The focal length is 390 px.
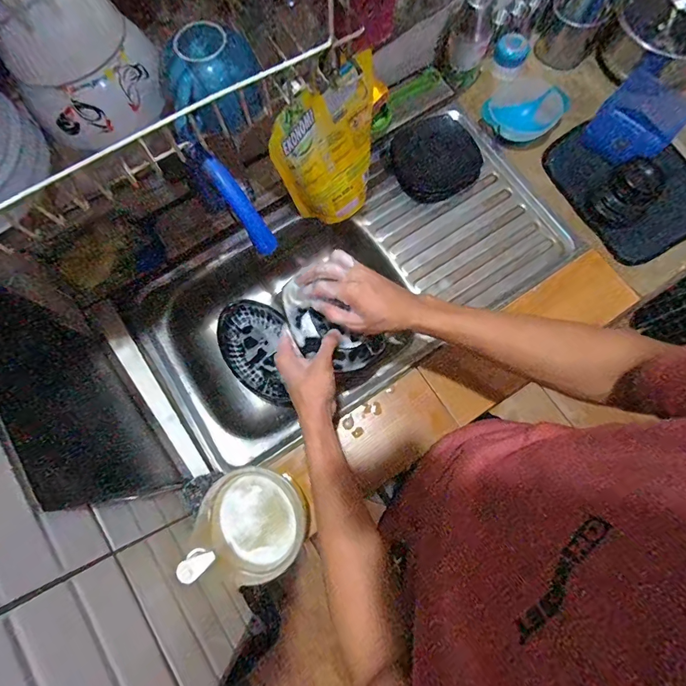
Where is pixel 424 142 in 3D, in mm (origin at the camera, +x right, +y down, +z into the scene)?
(147, -361, 703)

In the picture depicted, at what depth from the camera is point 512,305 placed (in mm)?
666

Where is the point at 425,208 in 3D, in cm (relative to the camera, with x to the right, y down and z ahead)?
(15.4, -25.4, 73.4)

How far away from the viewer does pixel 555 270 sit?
2.240ft

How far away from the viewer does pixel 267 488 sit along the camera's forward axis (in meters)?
0.547

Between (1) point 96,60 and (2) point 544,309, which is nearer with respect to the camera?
(1) point 96,60

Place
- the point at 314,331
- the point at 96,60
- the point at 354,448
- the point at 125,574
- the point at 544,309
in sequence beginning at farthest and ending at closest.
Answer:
1. the point at 544,309
2. the point at 354,448
3. the point at 314,331
4. the point at 125,574
5. the point at 96,60

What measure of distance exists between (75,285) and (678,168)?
1046 millimetres

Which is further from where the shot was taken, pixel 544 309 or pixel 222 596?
pixel 544 309

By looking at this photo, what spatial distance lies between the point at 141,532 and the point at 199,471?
0.151 meters

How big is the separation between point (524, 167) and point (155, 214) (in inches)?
26.12

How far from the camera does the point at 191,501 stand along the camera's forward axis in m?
0.560

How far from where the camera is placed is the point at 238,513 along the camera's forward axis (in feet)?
1.790

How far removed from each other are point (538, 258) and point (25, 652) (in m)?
0.789

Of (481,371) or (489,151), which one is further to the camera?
(489,151)

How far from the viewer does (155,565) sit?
1.419 ft

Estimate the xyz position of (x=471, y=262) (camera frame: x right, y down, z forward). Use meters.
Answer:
(0.233, -0.146, 0.705)

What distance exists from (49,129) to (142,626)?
481mm

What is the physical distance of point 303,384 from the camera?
463mm

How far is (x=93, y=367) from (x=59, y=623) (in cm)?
35.8

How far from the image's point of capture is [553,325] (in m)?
0.436

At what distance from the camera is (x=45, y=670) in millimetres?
262

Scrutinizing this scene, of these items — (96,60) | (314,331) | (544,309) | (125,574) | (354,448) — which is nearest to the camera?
(96,60)
